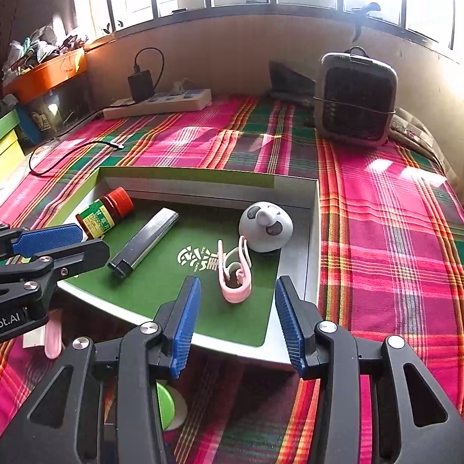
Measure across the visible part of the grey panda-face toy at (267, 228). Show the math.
Real size: about 4.3 cm
Endpoints: (245, 210), (285, 244)
Size in the image = sqrt((285 - 245)^2 + (244 - 210)^2) = 52 px
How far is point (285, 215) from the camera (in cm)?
18.2
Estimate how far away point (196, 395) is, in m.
0.118
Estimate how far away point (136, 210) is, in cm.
23.1
